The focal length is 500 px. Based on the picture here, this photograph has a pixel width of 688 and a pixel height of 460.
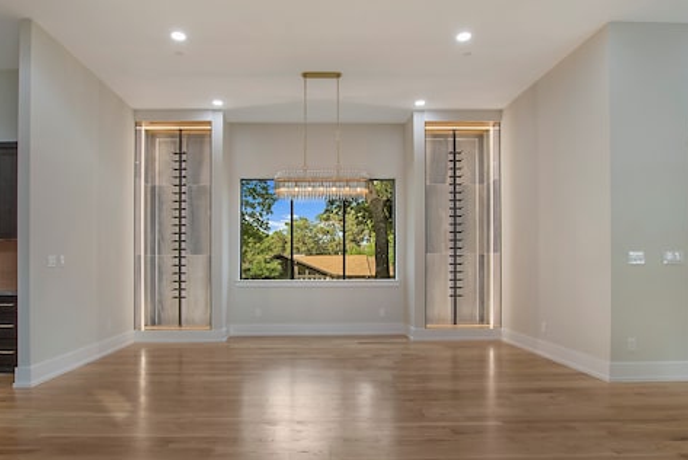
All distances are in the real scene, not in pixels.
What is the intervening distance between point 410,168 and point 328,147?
1516 mm

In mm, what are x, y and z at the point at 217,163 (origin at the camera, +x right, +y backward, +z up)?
(-2016, -7986, 1041)

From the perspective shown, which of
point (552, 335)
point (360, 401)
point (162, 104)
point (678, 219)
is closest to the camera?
point (360, 401)

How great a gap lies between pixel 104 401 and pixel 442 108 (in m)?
6.42

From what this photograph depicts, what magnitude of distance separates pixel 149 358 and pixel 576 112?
594 centimetres

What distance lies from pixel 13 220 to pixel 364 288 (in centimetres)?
532

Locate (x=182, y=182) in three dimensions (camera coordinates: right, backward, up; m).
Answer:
(-2.68, -8.29, 0.78)

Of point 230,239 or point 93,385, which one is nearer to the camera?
point 93,385

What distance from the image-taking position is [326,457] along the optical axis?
2.93 metres

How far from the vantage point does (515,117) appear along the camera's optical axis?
778cm

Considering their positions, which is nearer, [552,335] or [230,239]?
[552,335]

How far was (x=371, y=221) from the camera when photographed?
913cm

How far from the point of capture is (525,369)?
18.8ft

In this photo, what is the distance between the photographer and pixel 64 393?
4424mm

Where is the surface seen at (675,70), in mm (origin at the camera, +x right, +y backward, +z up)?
(3371, -5425, 1609)

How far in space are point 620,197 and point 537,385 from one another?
2.07 meters

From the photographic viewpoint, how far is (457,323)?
27.5ft

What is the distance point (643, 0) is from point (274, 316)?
21.3 feet

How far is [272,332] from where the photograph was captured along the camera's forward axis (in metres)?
8.54

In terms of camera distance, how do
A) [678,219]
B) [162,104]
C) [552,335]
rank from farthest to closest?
[162,104] → [552,335] → [678,219]

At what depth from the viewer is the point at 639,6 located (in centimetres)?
503

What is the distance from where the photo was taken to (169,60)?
6.02m

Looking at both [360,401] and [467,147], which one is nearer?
[360,401]
